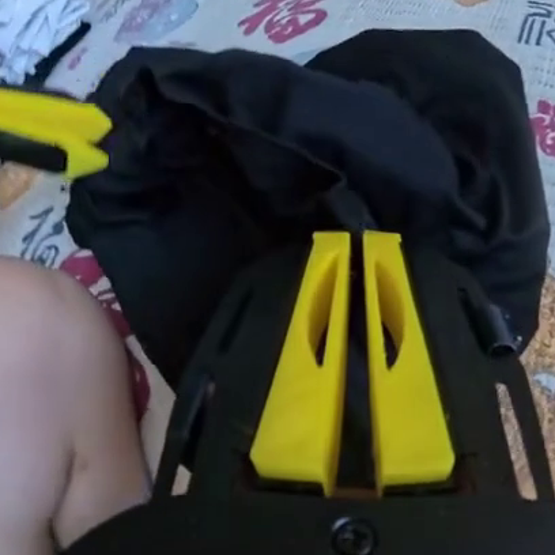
(1) What's nearer the camera in this picture, the spot at pixel (x=18, y=199) or the spot at pixel (x=263, y=40)?
Solution: the spot at pixel (x=263, y=40)
(2) Let me know the depth of the spot at pixel (x=157, y=397). Answer in centimetres.
Solution: ~23.9 centimetres
(3) From the camera's point of view, which is nearer: the spot at pixel (x=510, y=53) or the spot at pixel (x=528, y=535)?
Solution: the spot at pixel (x=528, y=535)
(4) Is the spot at pixel (x=554, y=192) more than 9.3 centimetres from where the picture was taken? Answer yes or no.
Solution: yes
(5) Give the 3D distance separating the spot at pixel (x=510, y=53) and the spot at pixel (x=18, y=199). Answer in centimetres.
Solution: ~51.9 centimetres
(6) how far away is the spot at pixel (x=218, y=435) from the camera in this shot
Answer in centimetres.
Solution: ~6.9 centimetres
